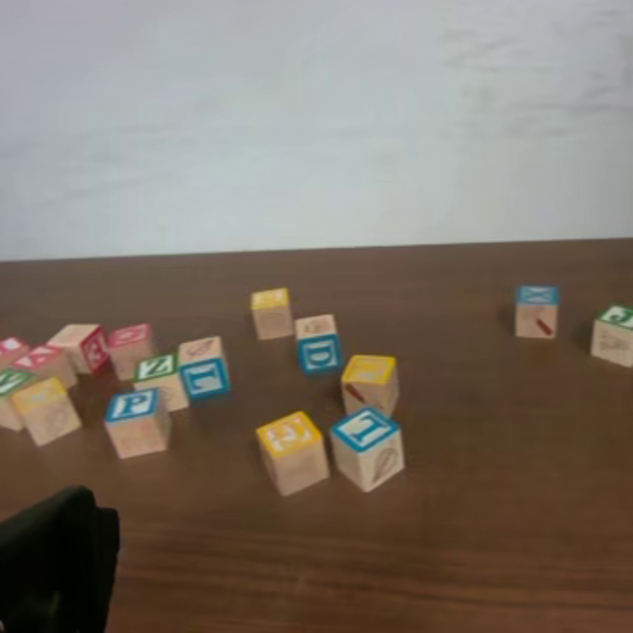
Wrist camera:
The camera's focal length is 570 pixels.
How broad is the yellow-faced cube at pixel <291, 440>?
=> I'd say 0.036 meters.
